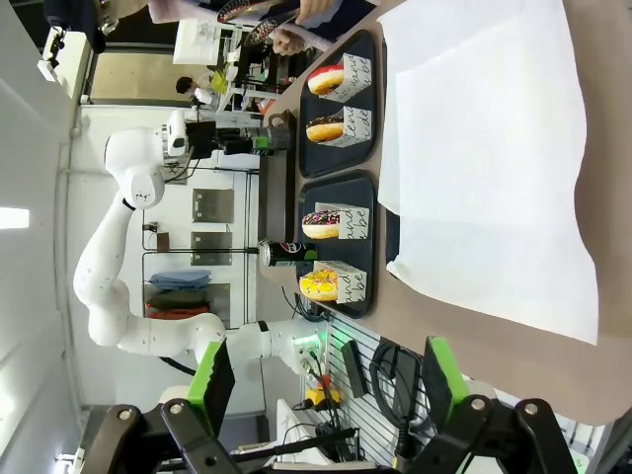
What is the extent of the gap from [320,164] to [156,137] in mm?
361

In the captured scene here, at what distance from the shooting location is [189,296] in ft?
13.706

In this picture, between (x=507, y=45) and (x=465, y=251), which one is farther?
(x=465, y=251)

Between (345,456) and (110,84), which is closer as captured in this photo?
(345,456)

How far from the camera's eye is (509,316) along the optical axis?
33.4cm

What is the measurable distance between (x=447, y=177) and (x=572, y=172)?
16.1cm

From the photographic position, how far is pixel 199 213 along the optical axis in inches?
165.92

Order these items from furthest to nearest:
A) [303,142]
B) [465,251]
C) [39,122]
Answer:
1. [39,122]
2. [303,142]
3. [465,251]

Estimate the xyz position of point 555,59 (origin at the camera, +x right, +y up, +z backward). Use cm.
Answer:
(23.0, 17.7, -25.6)

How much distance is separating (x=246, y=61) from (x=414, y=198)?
3189 mm

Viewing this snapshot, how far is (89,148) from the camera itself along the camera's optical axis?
3685mm

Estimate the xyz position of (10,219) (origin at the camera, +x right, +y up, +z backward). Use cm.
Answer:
(-277.1, 22.0, -237.2)

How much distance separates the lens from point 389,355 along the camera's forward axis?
76.9 cm

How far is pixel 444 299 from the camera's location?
409 millimetres

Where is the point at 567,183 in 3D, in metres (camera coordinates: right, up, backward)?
(0.231, 0.056, -0.270)

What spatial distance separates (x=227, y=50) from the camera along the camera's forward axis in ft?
9.988

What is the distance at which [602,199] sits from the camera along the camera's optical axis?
24.8 centimetres

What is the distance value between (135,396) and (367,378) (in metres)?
4.337

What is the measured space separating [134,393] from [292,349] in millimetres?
4058

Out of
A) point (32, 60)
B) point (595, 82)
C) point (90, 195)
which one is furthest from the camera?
point (90, 195)

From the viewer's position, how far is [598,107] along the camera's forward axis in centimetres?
24.0

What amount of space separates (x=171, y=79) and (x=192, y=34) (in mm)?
1519
